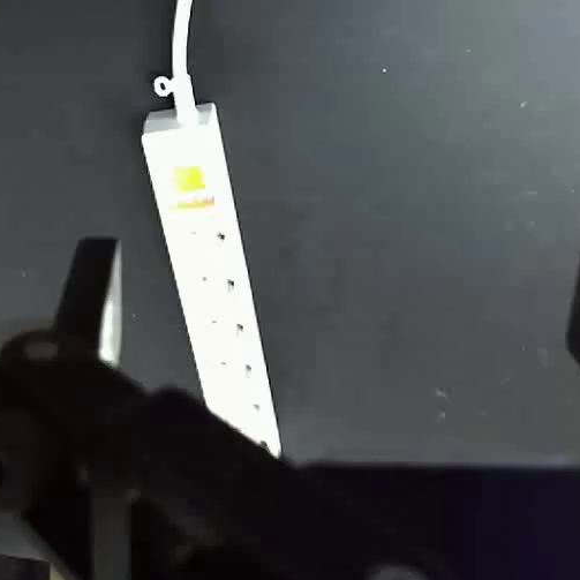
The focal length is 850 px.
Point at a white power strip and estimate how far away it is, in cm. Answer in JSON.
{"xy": [183, 144], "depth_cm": 56.4}
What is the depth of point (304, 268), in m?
0.654
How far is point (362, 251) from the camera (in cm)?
64.4
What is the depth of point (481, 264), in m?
0.643
